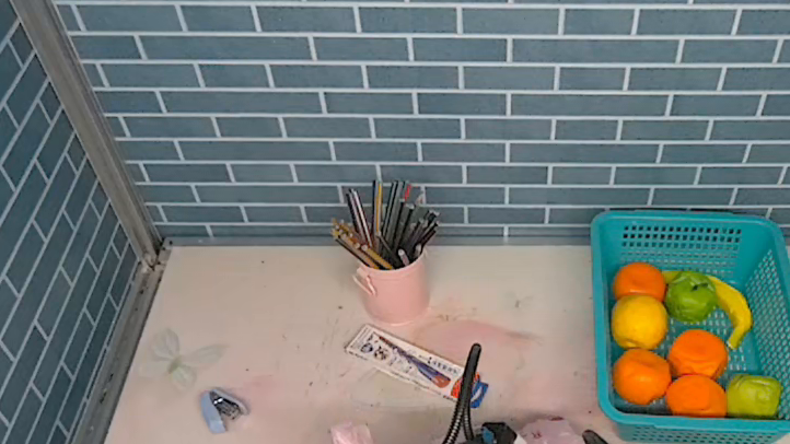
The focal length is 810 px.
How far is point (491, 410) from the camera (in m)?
1.042
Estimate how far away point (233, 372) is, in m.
1.084
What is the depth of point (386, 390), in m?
1.069
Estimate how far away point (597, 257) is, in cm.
108.9
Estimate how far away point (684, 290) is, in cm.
109.8
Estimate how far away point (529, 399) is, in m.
1.066
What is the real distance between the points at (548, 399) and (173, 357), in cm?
51.4
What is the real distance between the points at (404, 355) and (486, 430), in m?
0.305
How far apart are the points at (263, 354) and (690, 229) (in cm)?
61.9
